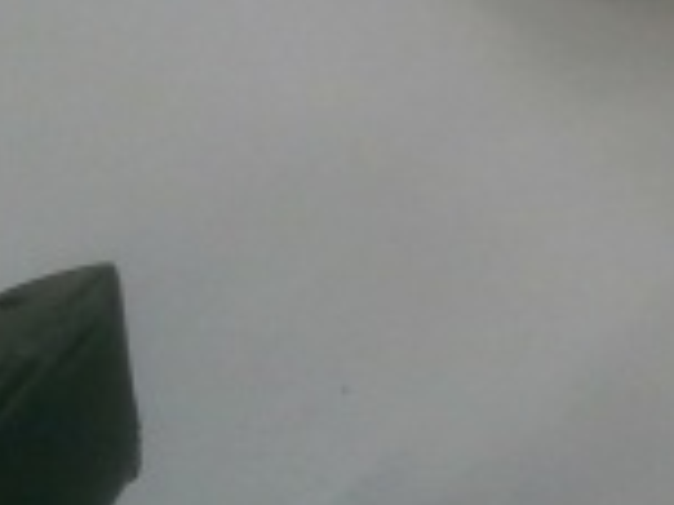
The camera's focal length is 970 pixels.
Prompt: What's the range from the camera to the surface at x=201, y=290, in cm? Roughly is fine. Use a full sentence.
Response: The range from the camera to the surface at x=201, y=290 is 17 cm.

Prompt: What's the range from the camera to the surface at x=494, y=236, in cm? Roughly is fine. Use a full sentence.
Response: The range from the camera to the surface at x=494, y=236 is 17 cm.

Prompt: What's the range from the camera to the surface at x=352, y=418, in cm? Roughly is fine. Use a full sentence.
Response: The range from the camera to the surface at x=352, y=418 is 15 cm.

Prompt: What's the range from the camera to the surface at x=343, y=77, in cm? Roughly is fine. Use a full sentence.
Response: The range from the camera to the surface at x=343, y=77 is 20 cm.

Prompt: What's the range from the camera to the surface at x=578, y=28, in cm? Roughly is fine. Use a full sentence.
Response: The range from the camera to the surface at x=578, y=28 is 21 cm.

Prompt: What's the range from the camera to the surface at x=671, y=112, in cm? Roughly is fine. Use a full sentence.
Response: The range from the camera to the surface at x=671, y=112 is 19 cm.

